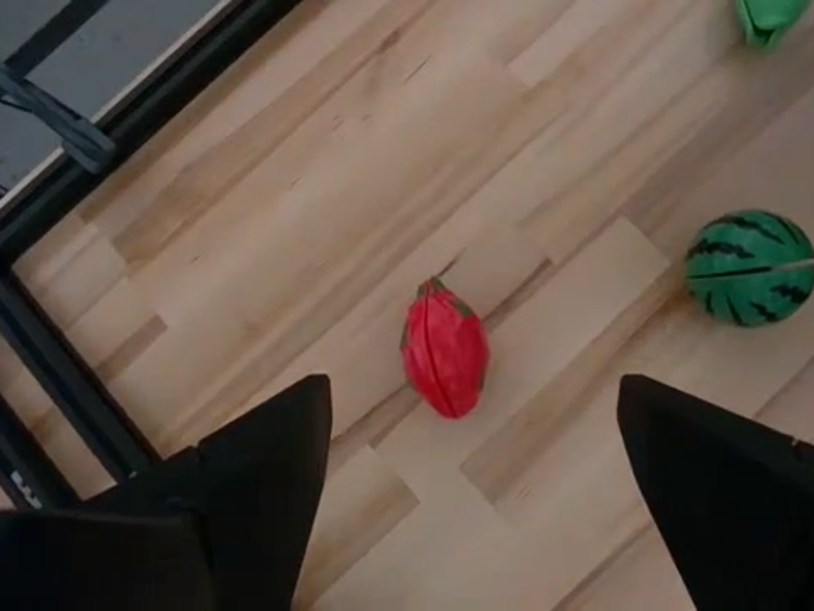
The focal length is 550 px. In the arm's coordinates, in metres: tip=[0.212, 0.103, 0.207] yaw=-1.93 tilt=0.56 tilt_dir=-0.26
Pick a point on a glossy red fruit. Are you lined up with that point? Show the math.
Glossy red fruit: pixel (446, 348)
Spot straight below the gripper: (470, 419)
Error right in the picture: about -0.012 m
Error up in the picture: about 0.036 m
Picture right, in the arm's axes = (cos(yaw), sin(yaw)) = (cos(-1.93), sin(-1.93)) = (-0.352, -0.936)
Picture up, in the arm's axes = (-sin(yaw), cos(yaw)) = (0.936, -0.352)
Move = error right * picture right + error up * picture up = -0.012 * (-0.352, -0.936) + 0.036 * (0.936, -0.352) = (0.038, -0.001) m
Target = tip + move = (0.212, 0.103) + (0.038, -0.001) = (0.250, 0.102) m
Length of the move = sqrt(0.038^2 + (-0.001)^2) = 0.038 m
Lined up (within 0.02 m)? 0.038 >= 0.02, so no
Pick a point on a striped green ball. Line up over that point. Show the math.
Striped green ball: pixel (752, 263)
Spot straight below the gripper: (470, 419)
Error right in the picture: about 0.141 m
Error up in the picture: about 0.074 m
Picture right, in the arm's axes = (cos(yaw), sin(yaw)) = (cos(-1.93), sin(-1.93)) = (-0.352, -0.936)
Picture up, in the arm's axes = (-sin(yaw), cos(yaw)) = (0.936, -0.352)
Move = error right * picture right + error up * picture up = 0.141 * (-0.352, -0.936) + 0.074 * (0.936, -0.352) = (0.020, -0.158) m
Target = tip + move = (0.212, 0.103) + (0.020, -0.158) = (0.232, -0.055) m
Length of the move = sqrt(0.020^2 + (-0.158)^2) = 0.159 m
Lined up before the move (within 0.02 m)? 0.159 >= 0.02, so no
